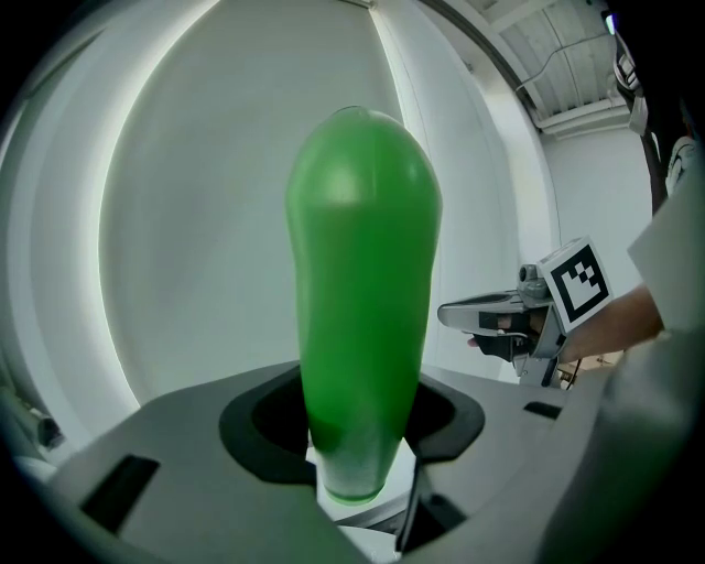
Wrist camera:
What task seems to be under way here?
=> Gripping a green bottle-like object
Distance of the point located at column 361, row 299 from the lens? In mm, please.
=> 48
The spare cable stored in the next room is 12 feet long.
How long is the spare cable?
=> 12 feet
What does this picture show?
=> A wide-angle view from a gripper shows a shiny green bottle-like object close up between its jaws, with a person's arm and a second hand-held gripper carrying a black and white marker off to the right.
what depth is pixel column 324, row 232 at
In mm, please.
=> 48
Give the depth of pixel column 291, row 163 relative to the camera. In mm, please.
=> 283
